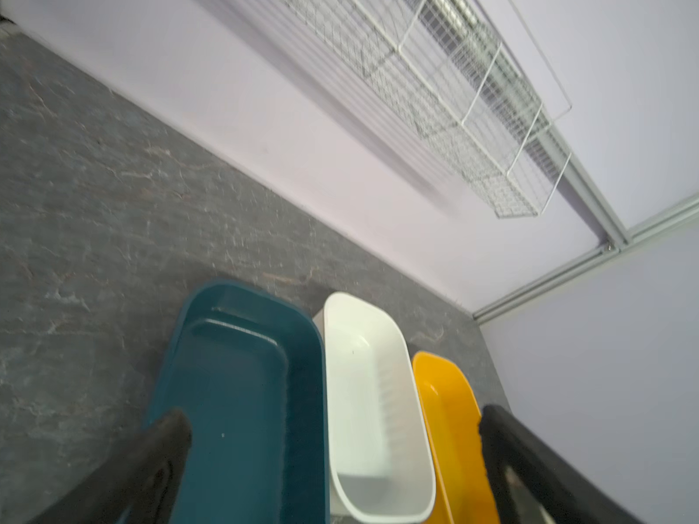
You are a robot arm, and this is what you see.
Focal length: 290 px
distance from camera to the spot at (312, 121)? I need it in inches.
20.3 in, roughly.
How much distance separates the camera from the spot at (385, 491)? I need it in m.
Approximately 0.377 m.
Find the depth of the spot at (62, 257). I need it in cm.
26.7 cm or so.
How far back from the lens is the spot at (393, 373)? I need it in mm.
I'd say 461 mm.
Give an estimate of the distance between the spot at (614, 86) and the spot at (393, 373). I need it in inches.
It comes to 22.4 in.
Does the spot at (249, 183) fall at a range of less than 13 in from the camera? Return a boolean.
False
